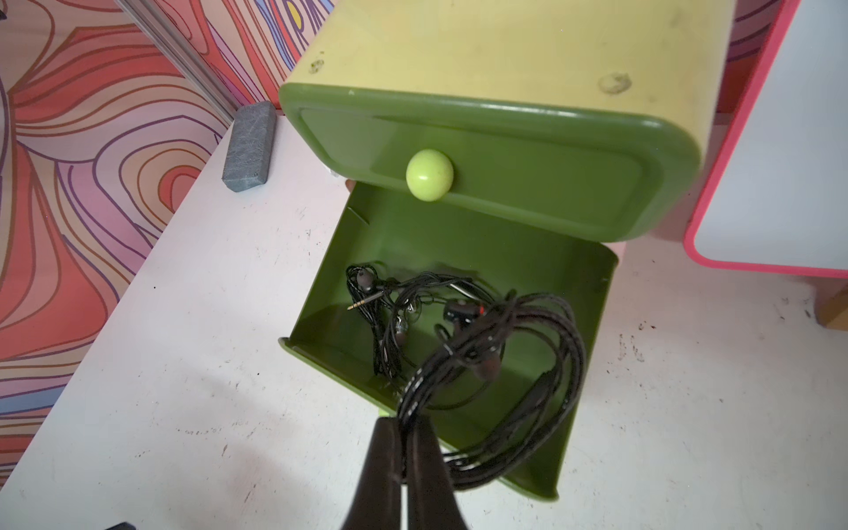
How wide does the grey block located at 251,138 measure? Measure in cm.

7.3 centimeters

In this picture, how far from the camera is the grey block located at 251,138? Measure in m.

0.503 meters

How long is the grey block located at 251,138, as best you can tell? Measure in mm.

159 millimeters

